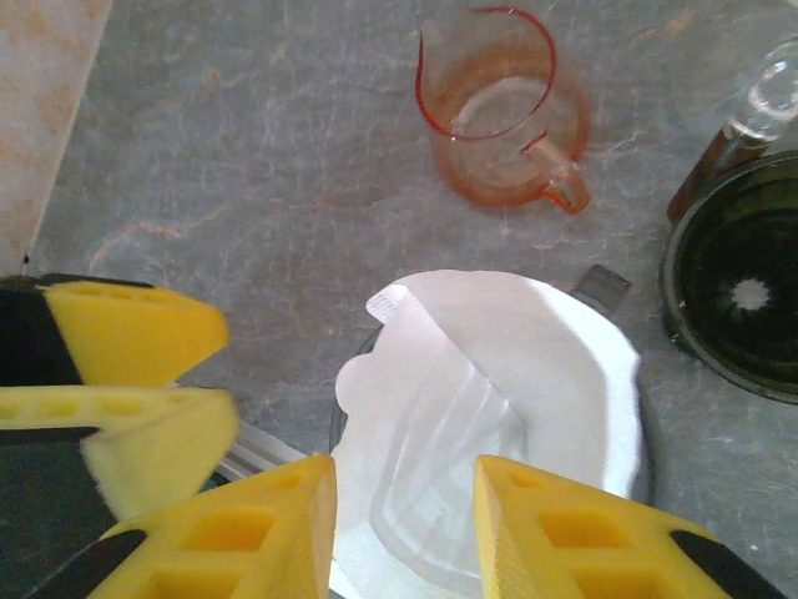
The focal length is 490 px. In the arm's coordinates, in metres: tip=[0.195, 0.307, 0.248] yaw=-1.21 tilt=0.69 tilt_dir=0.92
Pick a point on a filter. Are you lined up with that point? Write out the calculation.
Filter: pixel (524, 350)
Going straight down, the gripper lands at: (518, 413)
Error right in the image: about 0.010 m
Error up in the image: about 0.025 m
Image right, in the arm's axes = (cos(yaw), sin(yaw)) = (cos(-1.21), sin(-1.21)) = (0.353, -0.936)
Image up, in the arm's axes = (-sin(yaw), cos(yaw)) = (0.936, 0.353)
Move = error right * image right + error up * image up = 0.010 * (0.353, -0.936) + 0.025 * (0.936, 0.353) = (0.027, -0.001) m
Target = tip + move = (0.195, 0.307) + (0.027, -0.001) = (0.222, 0.306) m
Length of the move = sqrt(0.027^2 + (-0.001)^2) = 0.027 m
Lined up (within 0.02 m)? 0.027 >= 0.02, so no
